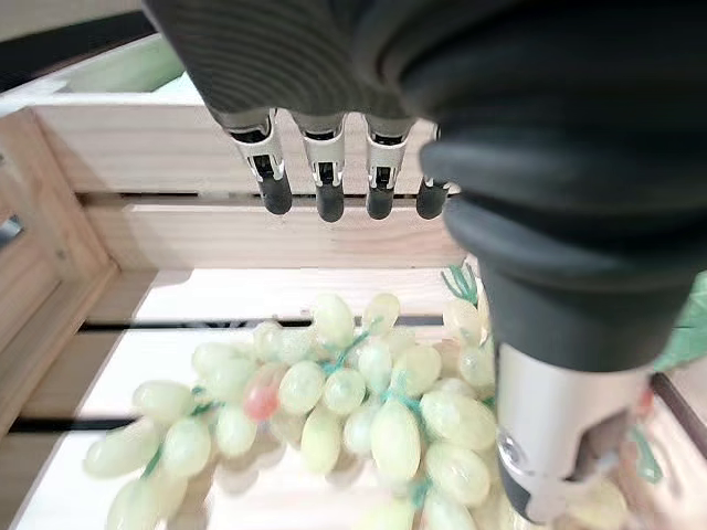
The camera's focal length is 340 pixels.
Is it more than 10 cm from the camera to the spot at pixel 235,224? yep
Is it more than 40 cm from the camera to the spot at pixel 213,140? nope
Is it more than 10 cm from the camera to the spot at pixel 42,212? yep
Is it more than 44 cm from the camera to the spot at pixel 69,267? nope
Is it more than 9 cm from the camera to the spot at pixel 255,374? yep
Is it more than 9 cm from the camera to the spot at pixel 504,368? nope
